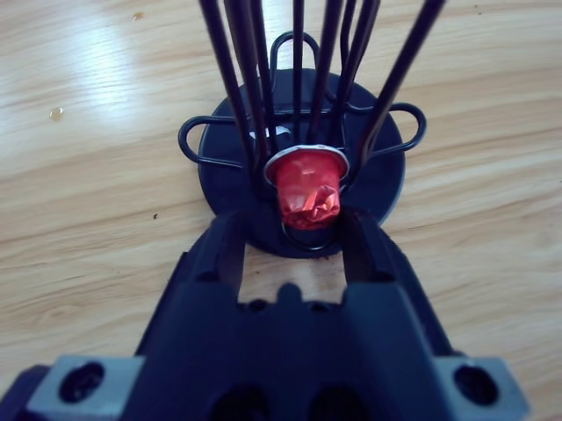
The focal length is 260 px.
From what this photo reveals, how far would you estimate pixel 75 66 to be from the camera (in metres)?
0.165

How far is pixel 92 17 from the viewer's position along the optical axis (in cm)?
17.5

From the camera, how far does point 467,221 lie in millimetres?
142

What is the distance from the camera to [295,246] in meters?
0.130

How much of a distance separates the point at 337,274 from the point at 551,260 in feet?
0.382

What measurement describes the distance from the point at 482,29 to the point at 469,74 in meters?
0.044

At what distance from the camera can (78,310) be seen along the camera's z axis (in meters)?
0.128

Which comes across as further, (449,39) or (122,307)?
(449,39)

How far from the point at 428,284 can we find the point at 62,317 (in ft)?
0.604

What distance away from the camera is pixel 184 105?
0.158m

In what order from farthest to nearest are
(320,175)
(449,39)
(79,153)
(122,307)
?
(449,39), (79,153), (122,307), (320,175)

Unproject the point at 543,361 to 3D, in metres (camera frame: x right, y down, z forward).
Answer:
(0.127, 0.069, 0.124)

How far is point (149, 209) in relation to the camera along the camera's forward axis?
14.2 cm

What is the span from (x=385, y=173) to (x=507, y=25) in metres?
0.159

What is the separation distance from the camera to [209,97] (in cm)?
15.9

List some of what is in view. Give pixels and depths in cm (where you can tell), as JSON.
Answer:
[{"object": "black wire capsule holder", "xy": [252, 116]}, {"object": "red capsule", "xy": [307, 189], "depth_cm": 10.3}]

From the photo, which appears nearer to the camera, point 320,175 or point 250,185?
point 320,175

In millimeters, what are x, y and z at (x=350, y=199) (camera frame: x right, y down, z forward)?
(33, -12, 136)
